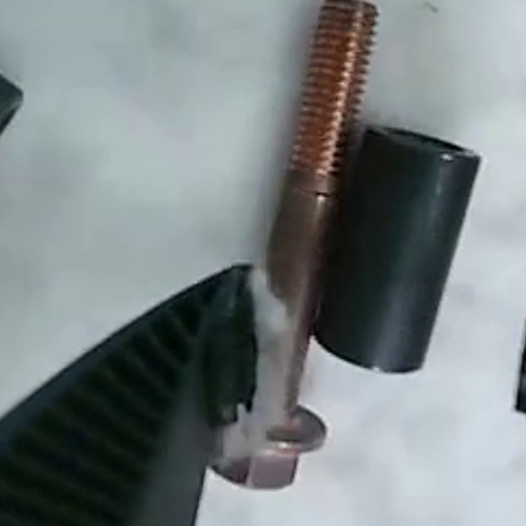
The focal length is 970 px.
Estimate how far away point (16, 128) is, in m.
0.149
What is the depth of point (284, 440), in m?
0.149
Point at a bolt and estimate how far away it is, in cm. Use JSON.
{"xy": [306, 193], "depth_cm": 14.3}
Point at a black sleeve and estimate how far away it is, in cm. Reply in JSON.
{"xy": [399, 250], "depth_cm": 13.9}
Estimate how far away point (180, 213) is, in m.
0.152
